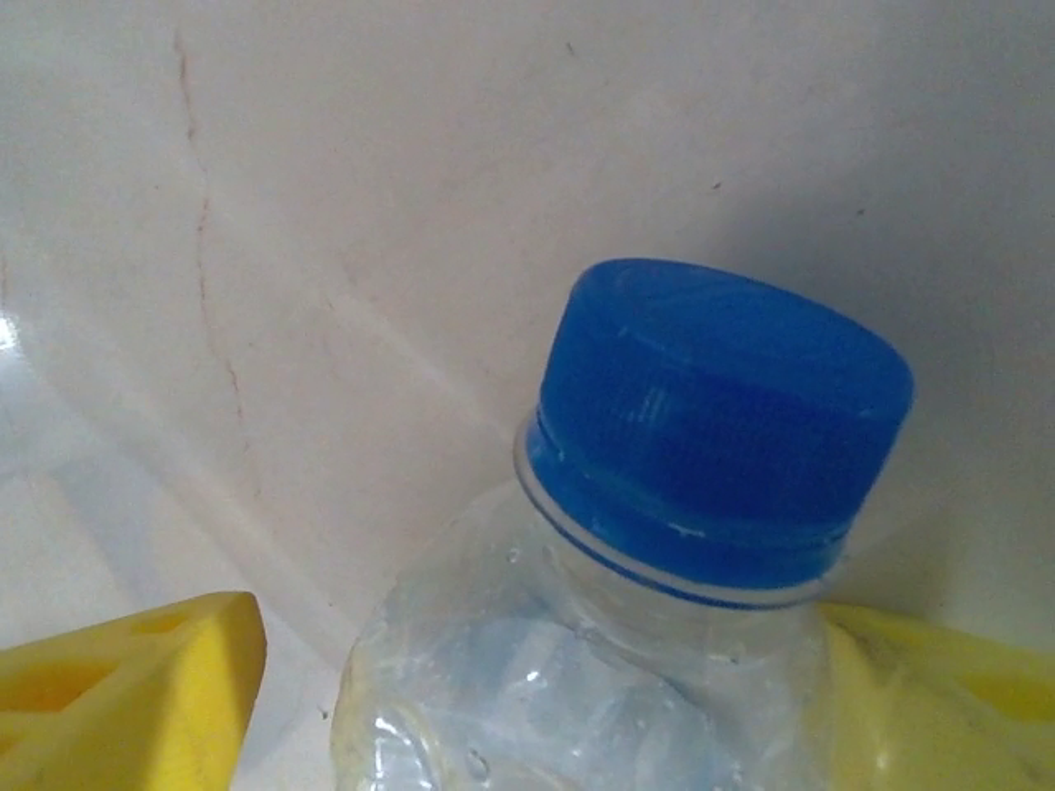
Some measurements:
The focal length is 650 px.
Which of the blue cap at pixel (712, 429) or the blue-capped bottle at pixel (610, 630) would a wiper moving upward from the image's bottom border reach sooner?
The blue-capped bottle
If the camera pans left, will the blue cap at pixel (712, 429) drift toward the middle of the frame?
No
